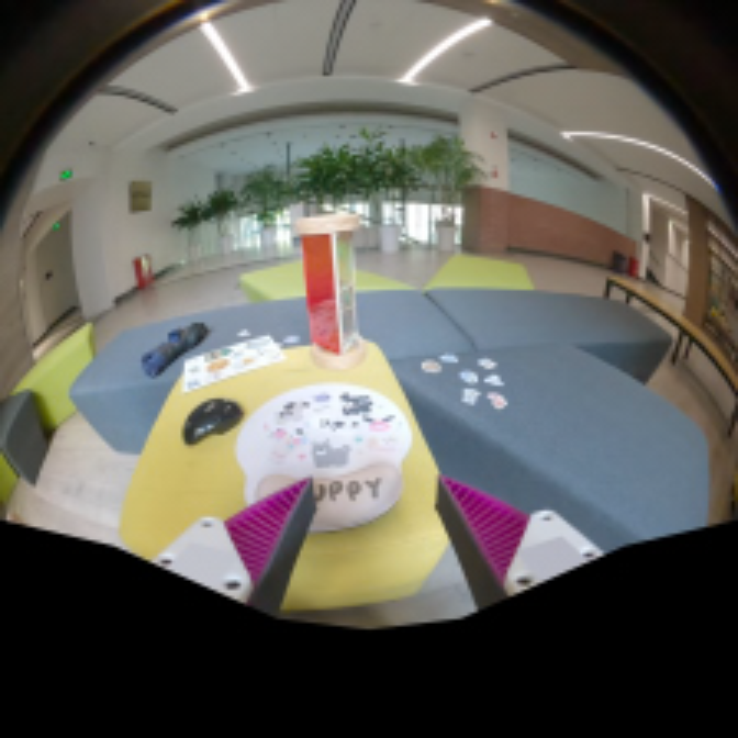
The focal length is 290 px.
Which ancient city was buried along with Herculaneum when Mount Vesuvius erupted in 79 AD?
The city of Pompeii was buried in that eruption.

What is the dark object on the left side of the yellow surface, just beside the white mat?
It is a black computer mouse.

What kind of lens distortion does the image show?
Strong fisheye distortion

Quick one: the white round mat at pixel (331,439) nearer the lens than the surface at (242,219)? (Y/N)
Y

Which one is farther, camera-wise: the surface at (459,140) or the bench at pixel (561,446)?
the surface at (459,140)

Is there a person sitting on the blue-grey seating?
No, nobody is sitting there.

